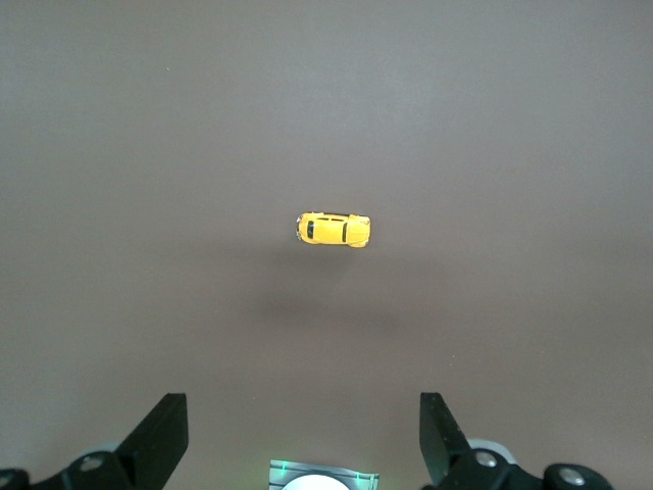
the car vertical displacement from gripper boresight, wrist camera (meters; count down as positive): -0.055
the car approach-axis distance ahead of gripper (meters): 0.415
